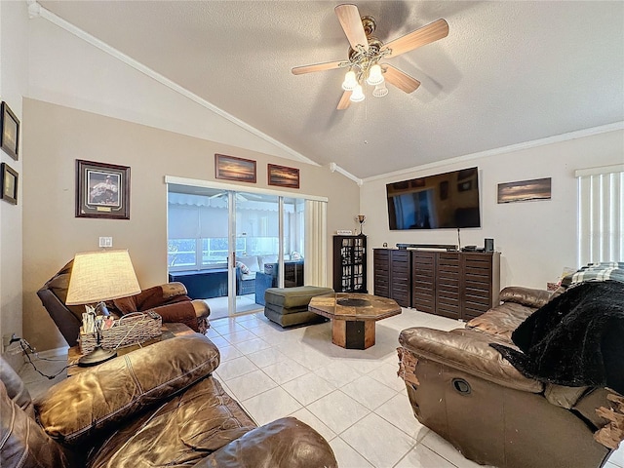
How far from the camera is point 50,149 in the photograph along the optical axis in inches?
113

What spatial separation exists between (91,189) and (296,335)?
2.97 metres

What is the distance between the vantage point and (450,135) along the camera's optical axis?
3635 mm

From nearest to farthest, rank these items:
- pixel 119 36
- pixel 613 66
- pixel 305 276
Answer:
pixel 613 66
pixel 119 36
pixel 305 276

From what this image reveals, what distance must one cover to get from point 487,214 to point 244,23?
153 inches

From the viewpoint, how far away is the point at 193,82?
11.3ft

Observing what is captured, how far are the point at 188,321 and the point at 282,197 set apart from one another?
2.68m

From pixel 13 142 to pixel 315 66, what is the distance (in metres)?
2.76

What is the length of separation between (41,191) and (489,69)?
4.67 meters

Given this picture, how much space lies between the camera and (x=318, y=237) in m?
5.19

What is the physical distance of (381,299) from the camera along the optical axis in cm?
329

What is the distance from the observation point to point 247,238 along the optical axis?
4484 millimetres

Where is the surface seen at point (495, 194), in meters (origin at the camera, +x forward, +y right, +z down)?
(3.88, 2.66, -0.57)

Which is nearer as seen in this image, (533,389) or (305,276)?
(533,389)

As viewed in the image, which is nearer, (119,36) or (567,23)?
(567,23)

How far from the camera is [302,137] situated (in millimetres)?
4309

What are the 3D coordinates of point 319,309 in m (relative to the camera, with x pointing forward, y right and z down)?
(2.97, 0.08, 0.84)

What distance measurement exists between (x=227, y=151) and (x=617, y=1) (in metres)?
4.07

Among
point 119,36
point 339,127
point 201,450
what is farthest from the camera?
point 339,127

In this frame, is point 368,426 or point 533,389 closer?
point 533,389

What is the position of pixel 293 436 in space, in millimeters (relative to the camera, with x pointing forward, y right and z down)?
(783, -53, 592)

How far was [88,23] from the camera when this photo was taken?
284cm

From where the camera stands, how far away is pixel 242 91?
340 centimetres
